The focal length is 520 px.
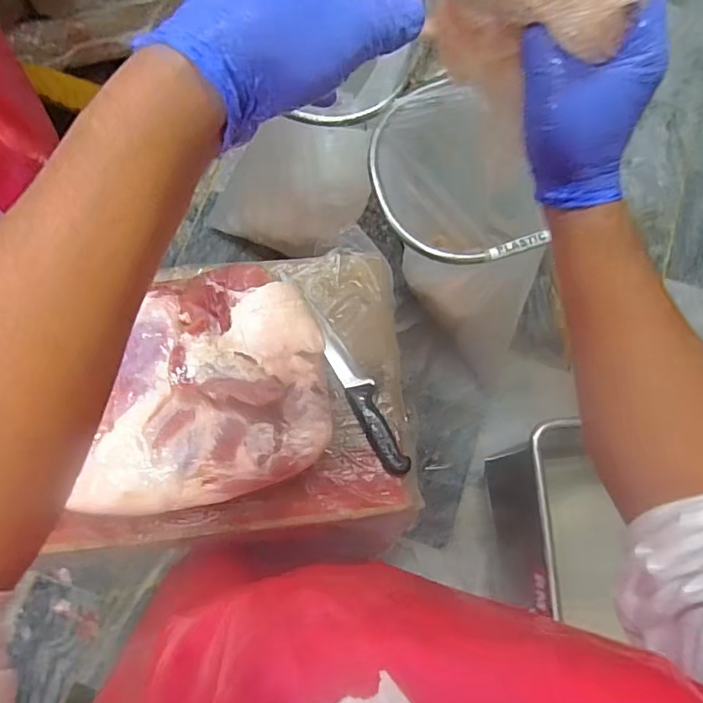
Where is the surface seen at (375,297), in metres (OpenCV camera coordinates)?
(0.034, -0.077, 0.768)

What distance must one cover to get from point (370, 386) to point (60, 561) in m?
1.131

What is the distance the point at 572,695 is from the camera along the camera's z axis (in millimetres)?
214

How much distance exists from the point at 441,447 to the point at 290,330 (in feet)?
3.176

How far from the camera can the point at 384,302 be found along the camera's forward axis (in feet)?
2.528

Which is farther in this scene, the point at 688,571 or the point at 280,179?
the point at 280,179

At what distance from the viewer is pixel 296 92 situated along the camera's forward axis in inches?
9.59

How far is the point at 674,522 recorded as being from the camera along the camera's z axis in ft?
1.040

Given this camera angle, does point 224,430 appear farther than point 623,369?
Yes

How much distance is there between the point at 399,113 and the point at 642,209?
1143 mm

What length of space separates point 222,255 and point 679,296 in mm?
1364

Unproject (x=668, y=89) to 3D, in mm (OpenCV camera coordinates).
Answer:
(978, -805, 1663)

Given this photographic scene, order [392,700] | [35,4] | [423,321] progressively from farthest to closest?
[423,321] → [35,4] → [392,700]

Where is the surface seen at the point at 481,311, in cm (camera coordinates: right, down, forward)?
(31.5, -9.6, 128.0)

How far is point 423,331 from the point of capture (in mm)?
1629

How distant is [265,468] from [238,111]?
42.4 cm

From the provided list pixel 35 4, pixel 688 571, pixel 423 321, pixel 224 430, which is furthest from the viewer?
pixel 423 321

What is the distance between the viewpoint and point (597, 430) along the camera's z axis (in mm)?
387

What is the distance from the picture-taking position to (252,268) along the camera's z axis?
618 millimetres

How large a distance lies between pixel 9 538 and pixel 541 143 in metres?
0.369

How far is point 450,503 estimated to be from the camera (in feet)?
4.676

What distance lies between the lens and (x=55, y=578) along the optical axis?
1.350 metres

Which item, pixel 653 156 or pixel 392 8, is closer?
pixel 392 8
